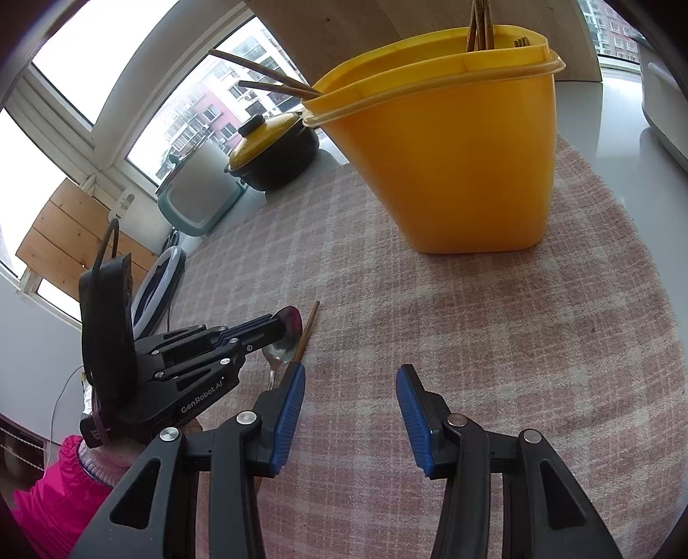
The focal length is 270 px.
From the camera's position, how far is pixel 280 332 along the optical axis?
214 millimetres

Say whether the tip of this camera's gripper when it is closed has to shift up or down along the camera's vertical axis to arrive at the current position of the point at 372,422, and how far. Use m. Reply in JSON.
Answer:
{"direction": "down", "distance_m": 0.046}

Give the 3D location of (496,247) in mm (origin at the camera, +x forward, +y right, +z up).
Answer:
(165, 108, 37)

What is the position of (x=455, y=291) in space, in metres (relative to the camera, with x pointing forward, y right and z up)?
(0.176, 0.077, 0.006)

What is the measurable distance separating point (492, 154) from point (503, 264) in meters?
0.09

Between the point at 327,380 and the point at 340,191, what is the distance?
0.737 ft

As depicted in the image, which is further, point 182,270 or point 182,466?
point 182,270

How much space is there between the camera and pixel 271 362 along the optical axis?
22.9 centimetres

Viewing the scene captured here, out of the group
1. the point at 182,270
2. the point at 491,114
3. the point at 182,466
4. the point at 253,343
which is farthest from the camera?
the point at 182,270

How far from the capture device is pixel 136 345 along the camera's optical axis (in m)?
0.17

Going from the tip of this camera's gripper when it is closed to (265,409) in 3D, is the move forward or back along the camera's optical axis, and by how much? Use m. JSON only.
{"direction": "back", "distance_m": 0.047}

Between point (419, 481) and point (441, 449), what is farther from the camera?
point (419, 481)

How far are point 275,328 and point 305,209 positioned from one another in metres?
0.18

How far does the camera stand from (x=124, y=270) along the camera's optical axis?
0.11 meters

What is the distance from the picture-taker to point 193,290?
0.41 meters

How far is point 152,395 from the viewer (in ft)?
0.38

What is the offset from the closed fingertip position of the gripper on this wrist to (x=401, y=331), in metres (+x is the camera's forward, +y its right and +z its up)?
(0.056, 0.038, 0.014)

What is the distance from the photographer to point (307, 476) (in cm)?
16.4

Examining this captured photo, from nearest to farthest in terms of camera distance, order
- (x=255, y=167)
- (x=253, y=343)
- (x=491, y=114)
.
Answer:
(x=491, y=114), (x=253, y=343), (x=255, y=167)

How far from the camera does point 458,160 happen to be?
0.352ft

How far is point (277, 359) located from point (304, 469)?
9.8 cm

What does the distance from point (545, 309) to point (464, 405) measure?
8.1 cm

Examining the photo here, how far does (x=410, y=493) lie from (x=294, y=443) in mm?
98

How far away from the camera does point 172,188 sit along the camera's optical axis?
39.4 centimetres

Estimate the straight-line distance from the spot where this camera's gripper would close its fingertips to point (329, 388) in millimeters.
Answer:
72

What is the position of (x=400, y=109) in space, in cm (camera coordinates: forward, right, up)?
(8.9, 2.3, 8.0)

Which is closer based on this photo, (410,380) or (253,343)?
(410,380)
